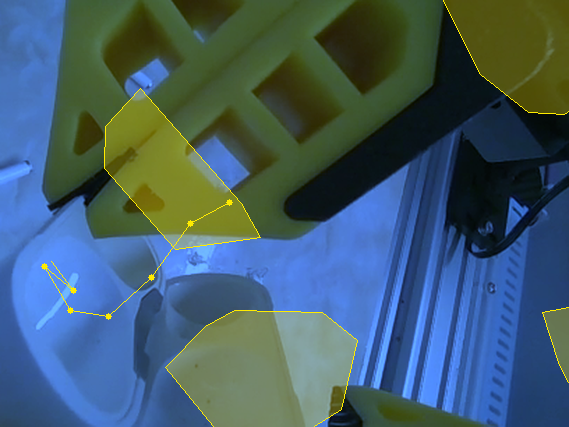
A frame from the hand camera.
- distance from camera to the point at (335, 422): 8.5 cm
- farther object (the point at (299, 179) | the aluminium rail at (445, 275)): The aluminium rail at (445, 275)
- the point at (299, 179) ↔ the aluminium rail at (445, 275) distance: 38.8 cm
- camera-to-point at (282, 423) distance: 6.7 cm
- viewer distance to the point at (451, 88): 7.2 cm
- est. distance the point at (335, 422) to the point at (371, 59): 5.4 cm
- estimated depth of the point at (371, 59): 8.0 cm
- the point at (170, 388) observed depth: 7.0 cm
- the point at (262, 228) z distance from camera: 8.0 cm
